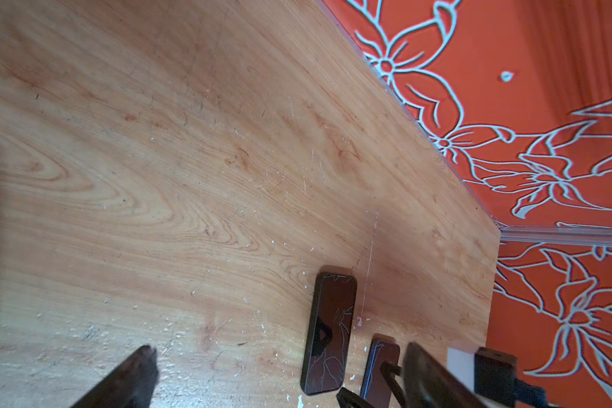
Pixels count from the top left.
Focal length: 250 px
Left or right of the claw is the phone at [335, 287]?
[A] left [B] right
B
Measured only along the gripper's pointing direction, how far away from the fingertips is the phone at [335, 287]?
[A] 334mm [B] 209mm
B
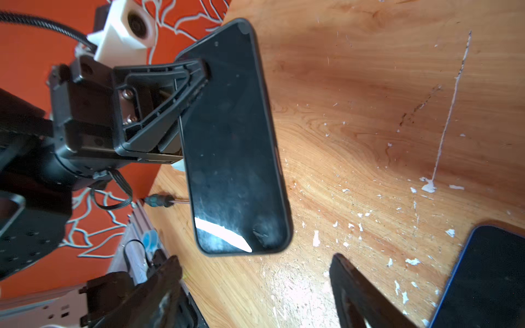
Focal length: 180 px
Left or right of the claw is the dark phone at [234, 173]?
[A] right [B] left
B
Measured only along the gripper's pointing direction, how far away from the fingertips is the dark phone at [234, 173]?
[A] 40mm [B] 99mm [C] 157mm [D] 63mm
A
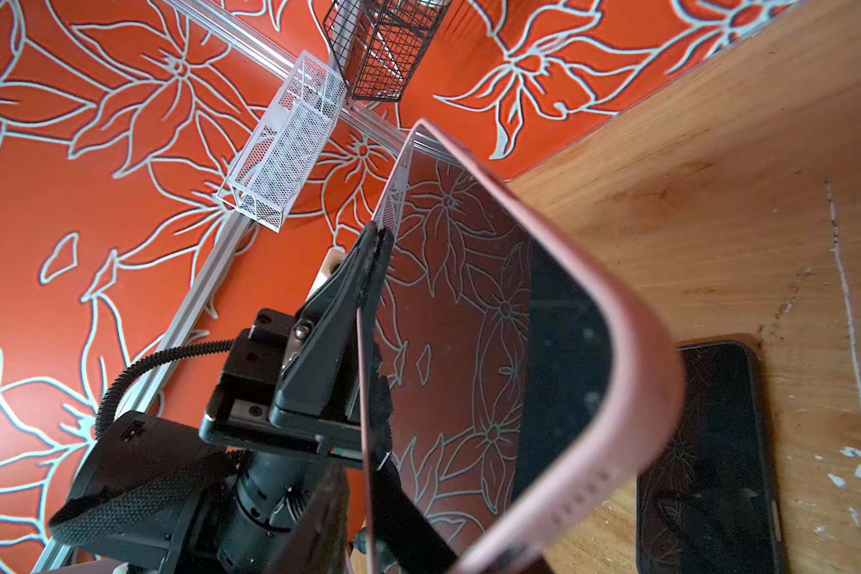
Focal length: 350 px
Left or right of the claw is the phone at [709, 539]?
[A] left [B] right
B
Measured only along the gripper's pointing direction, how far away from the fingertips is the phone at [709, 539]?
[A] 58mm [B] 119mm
A
